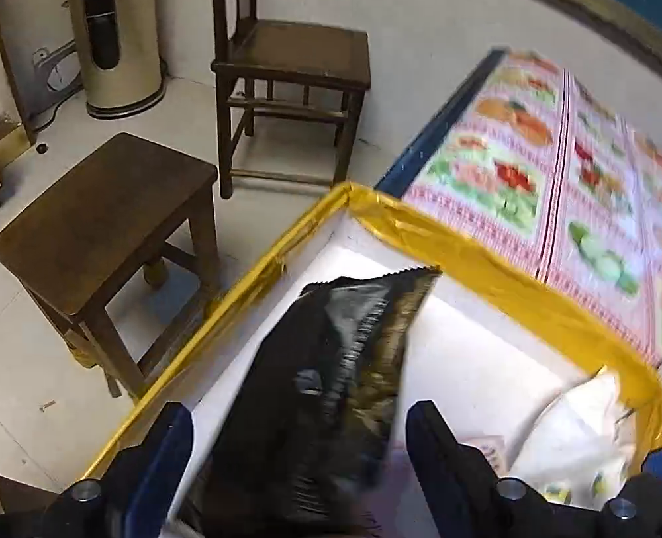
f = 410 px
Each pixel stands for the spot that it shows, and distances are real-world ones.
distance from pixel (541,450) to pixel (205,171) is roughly 63.3 centimeters
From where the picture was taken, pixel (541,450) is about 16.8 centimeters away.
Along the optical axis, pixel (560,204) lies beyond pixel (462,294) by 8.1 centimeters.
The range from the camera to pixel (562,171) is 32.1 centimeters.
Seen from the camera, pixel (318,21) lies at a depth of 123.7 centimeters.
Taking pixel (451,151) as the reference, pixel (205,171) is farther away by 35.7 centimeters.
